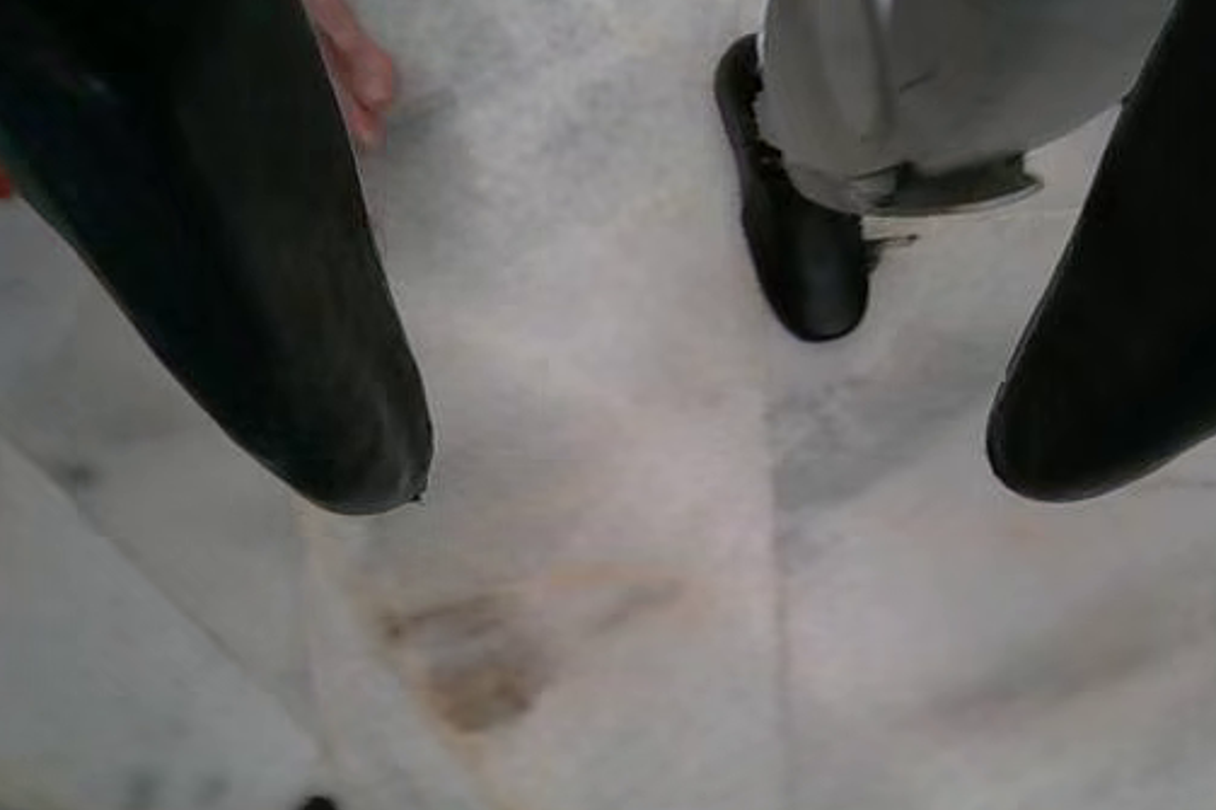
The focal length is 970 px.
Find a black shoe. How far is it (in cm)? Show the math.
Location: (791, 235)
Edge pixels: (713, 92), (854, 329)
Size in pixels = √((854 - 713)² + (329 - 92)²) = 276 px
Real size ≈ 16.4 cm
Distance from the camera = focal length · real size / size in pixels = 970 · 16.4 / 276 = 57.6 cm
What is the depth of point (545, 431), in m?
0.62
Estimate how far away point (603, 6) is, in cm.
57.7
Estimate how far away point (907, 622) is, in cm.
63.3
